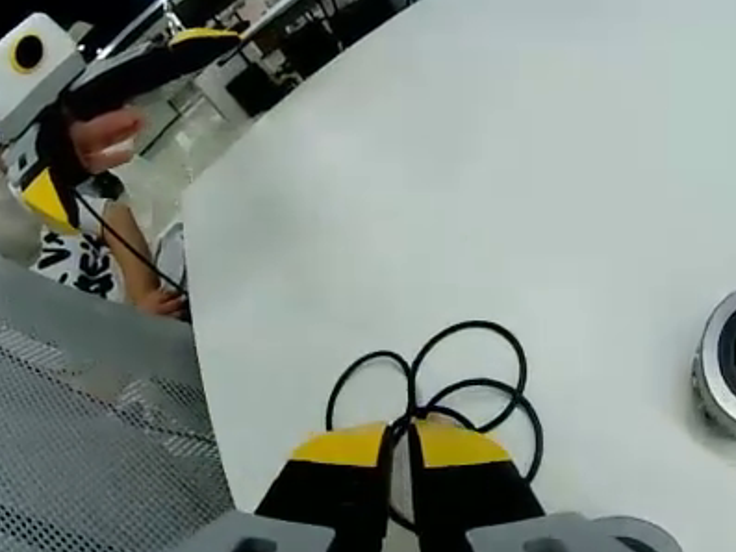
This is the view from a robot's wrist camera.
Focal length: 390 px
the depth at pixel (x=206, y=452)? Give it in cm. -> 18.4 cm
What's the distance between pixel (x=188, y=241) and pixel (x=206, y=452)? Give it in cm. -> 23.8 cm
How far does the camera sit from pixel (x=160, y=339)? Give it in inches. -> 9.6 in
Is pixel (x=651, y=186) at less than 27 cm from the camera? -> yep
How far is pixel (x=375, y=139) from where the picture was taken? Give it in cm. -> 26.9 cm
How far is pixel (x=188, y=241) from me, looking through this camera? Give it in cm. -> 36.2 cm
